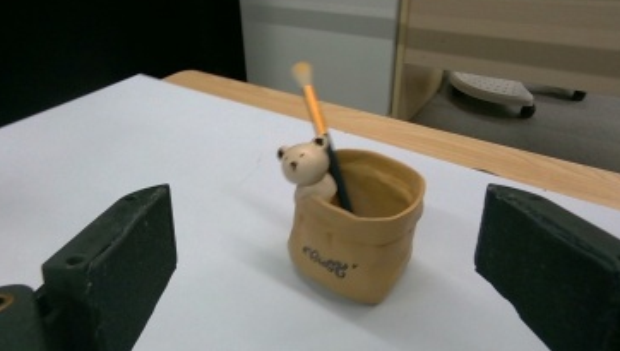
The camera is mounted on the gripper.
> is point 389,24 nearer to camera compared to point 466,348
nope
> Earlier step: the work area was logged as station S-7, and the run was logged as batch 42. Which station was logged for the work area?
Station S-7
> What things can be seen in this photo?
A brown holder with a bear figure on it, a brush standing inside, a white tabletop with a wooden edge, two dark gripper jaws, and part of a wheeled base on the floor behind.
> Compare the depth of point 396,242 and point 173,158; which is closer to the camera? Answer in a sentence.
Point 396,242 is nearer the lens.
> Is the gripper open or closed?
The gripper is open, with its two jaws held apart.
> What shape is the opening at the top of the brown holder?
It is roughly round, with a slightly uneven rim.
